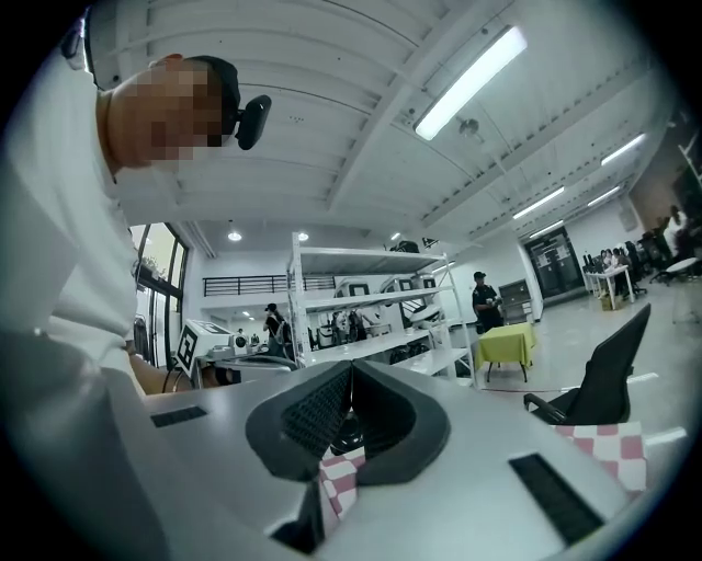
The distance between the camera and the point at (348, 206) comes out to 234 centimeters.
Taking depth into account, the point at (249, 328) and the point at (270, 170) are 764 centimeters apart.
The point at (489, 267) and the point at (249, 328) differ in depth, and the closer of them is the point at (489, 267).
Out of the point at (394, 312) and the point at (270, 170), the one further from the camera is the point at (394, 312).
